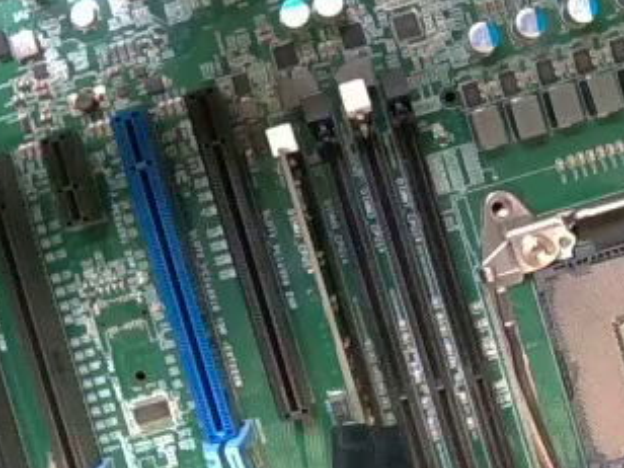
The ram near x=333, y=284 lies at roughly 21.8 centimetres from the camera.
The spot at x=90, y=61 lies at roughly 21.6 centimetres from the camera.
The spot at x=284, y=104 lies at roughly 21.0 centimetres from the camera.
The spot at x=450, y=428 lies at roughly 21.8 centimetres from the camera.
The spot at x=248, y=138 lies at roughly 21.5 centimetres from the camera.
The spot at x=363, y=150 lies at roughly 20.9 centimetres from the camera.
